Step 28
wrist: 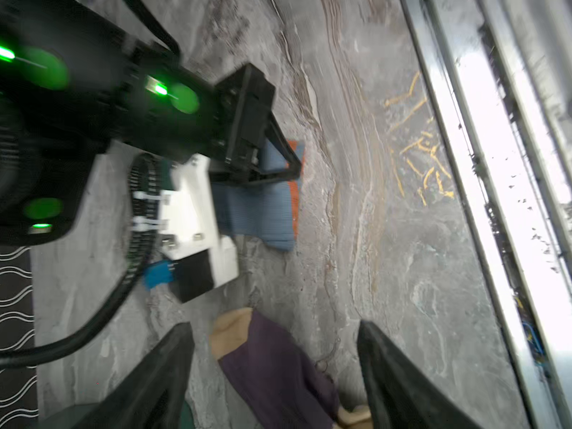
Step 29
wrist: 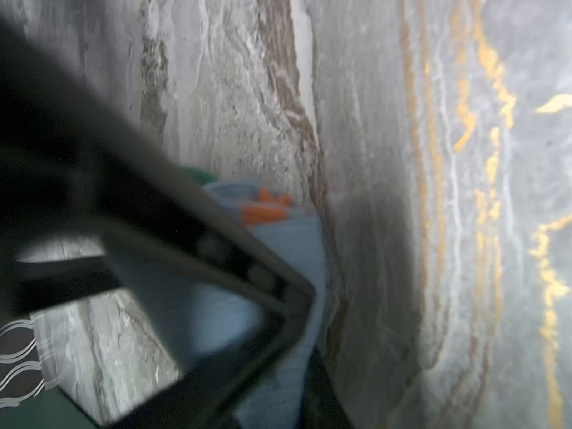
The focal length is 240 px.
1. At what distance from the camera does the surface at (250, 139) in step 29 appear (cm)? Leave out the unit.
9.7
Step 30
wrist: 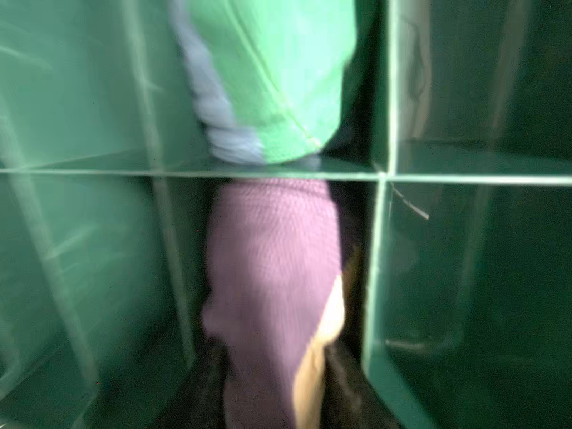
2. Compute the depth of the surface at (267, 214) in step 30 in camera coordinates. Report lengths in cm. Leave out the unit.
7.9
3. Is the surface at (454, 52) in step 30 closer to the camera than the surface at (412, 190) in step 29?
Nope
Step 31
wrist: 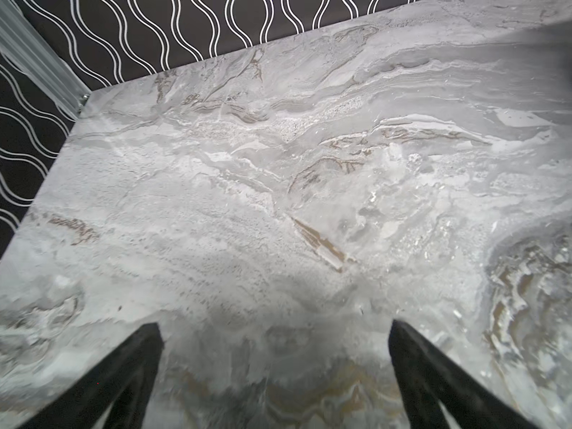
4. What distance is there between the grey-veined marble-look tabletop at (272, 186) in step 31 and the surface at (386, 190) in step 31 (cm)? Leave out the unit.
9.0
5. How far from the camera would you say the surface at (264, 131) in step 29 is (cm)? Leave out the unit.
9.2
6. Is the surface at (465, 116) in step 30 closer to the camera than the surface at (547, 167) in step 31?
Yep
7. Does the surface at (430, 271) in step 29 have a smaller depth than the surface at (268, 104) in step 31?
Yep
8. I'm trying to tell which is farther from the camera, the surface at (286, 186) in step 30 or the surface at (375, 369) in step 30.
surface at (375, 369) in step 30
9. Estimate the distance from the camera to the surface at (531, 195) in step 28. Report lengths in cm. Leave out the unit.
17.7
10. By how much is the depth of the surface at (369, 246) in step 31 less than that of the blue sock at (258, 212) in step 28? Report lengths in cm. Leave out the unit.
8.7
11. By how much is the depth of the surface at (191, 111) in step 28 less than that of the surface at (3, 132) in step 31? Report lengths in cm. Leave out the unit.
14.8
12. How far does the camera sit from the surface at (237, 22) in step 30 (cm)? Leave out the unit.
5.5
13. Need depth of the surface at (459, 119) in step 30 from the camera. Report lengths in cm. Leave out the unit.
10.7
